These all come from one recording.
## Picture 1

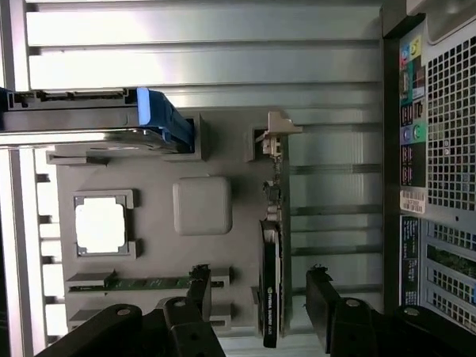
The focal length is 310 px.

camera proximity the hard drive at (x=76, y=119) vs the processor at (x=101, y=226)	hard drive
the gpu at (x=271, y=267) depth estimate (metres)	0.222
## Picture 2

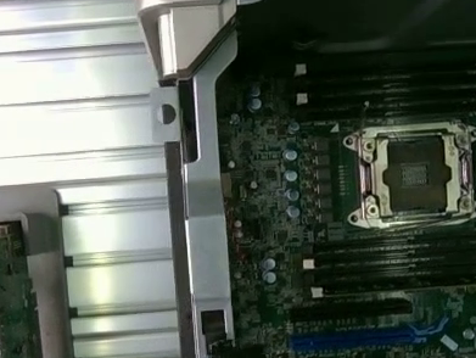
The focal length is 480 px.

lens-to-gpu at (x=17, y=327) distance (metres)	0.296
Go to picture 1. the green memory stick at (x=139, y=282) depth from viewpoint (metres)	0.283
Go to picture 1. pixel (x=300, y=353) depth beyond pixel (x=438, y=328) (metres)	0.216
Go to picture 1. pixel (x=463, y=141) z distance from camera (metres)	0.206
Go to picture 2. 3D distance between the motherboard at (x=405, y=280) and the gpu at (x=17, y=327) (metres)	0.274
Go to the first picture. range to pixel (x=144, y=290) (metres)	0.269
